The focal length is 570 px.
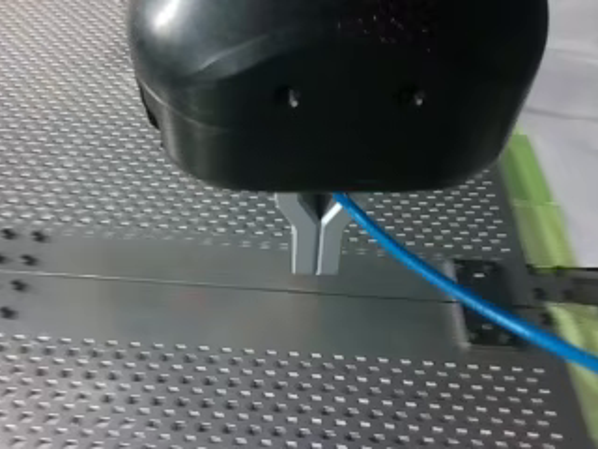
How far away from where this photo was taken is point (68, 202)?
59.6 cm

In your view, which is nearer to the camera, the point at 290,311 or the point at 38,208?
the point at 290,311

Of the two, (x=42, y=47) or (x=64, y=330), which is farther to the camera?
(x=42, y=47)

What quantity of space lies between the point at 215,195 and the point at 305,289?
0.155 m

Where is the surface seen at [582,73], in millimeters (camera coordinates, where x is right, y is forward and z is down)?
(421, 878, -224)

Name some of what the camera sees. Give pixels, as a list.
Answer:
- blue cable [475,304]

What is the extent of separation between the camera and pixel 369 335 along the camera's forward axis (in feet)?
1.716

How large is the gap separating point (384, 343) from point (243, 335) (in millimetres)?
128

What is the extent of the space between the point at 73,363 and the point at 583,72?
2.687ft

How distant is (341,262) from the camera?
577mm

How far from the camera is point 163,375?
1.559ft

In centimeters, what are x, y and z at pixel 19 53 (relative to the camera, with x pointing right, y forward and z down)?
(-38.2, 77.0, -23.4)

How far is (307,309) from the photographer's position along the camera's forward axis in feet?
1.755

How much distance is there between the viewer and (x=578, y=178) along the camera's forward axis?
706 millimetres

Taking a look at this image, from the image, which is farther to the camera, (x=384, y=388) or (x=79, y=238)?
(x=79, y=238)

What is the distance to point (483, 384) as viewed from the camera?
502 mm

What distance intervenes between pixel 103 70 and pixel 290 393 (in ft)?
1.702

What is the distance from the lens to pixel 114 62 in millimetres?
775
